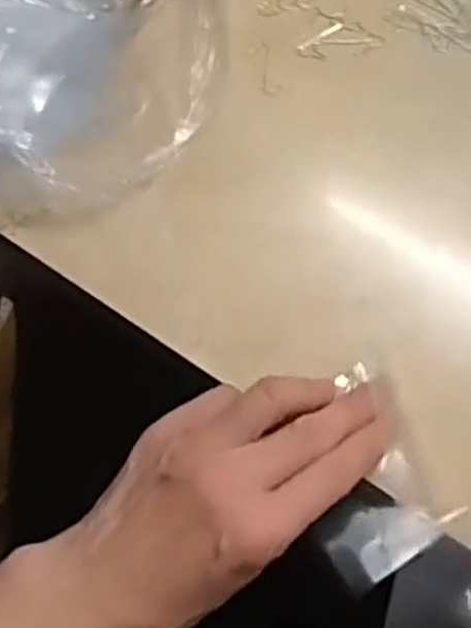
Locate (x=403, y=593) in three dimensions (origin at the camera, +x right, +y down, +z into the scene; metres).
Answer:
(0.082, 0.131, 0.396)

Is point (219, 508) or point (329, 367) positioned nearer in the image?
point (219, 508)

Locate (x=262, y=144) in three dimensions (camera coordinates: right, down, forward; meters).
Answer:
(0.015, -0.091, 0.423)

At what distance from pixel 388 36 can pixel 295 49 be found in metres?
0.055

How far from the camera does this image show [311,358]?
383 millimetres

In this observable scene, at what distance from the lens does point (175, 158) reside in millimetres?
423

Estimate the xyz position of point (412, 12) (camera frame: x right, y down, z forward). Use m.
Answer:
(0.103, -0.176, 0.441)

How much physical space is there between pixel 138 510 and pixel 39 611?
0.048 meters

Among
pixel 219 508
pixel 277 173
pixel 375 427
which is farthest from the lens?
pixel 277 173

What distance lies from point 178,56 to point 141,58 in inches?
0.80

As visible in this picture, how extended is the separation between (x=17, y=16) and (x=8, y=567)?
25.1 centimetres

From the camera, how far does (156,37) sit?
1.455 ft

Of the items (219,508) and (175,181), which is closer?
(219,508)

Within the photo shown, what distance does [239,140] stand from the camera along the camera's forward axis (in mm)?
423

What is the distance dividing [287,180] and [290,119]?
38mm

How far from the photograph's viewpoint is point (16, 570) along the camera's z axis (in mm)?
338

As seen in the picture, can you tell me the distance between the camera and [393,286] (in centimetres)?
38.6

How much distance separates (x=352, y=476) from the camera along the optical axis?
1.127 feet

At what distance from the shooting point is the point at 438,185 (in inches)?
15.89

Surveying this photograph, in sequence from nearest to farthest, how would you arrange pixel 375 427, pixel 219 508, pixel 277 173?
pixel 219 508, pixel 375 427, pixel 277 173

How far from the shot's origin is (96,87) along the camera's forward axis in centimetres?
43.4

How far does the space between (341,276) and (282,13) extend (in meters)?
0.166
